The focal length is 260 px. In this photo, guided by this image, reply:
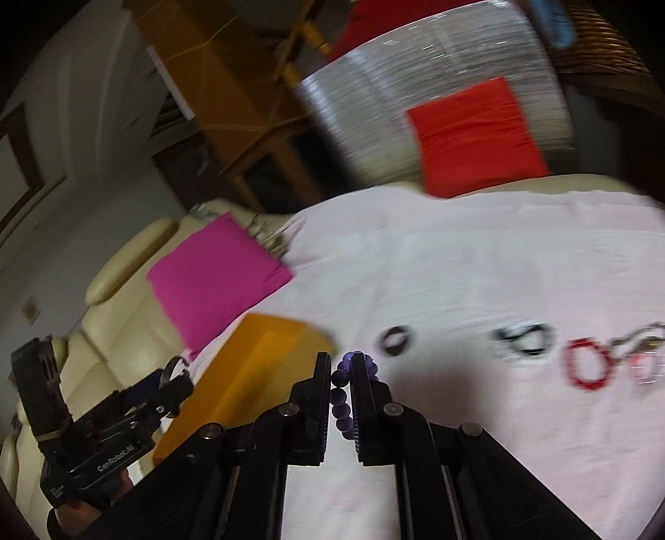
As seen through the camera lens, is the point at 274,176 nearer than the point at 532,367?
No

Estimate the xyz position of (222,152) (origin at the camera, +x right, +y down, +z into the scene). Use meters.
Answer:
(-0.551, -0.679, 1.016)

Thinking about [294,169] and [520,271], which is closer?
[520,271]

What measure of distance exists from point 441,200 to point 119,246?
14.761ft

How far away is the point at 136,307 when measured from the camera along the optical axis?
2.368 ft

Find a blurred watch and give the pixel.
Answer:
[640, 345]

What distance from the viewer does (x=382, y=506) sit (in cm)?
16.3

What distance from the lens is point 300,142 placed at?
0.950 meters

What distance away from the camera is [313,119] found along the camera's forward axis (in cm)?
93.5

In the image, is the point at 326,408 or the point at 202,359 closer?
the point at 326,408

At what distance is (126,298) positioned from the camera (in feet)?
2.364

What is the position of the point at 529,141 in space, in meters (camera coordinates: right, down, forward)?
(0.563, -0.439, 0.483)

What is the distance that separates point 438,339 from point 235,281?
22.35 inches

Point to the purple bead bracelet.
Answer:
(339, 399)

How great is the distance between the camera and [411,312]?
33.5 centimetres

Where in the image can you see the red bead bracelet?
[590,366]

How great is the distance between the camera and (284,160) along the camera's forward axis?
934 mm

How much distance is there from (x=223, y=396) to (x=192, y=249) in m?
0.502

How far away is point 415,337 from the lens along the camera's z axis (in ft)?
0.976

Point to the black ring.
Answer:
(397,341)

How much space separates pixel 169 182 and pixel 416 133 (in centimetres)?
457.6
